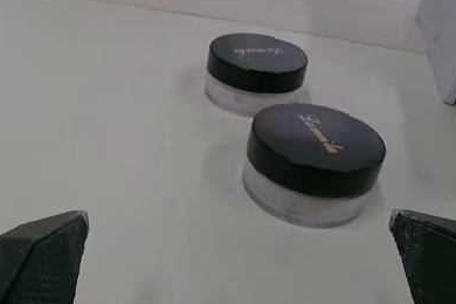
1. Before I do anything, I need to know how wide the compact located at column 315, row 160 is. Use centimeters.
Approximately 5.0 centimeters.
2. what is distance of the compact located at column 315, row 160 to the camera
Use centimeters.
Approximately 16.5 centimeters.
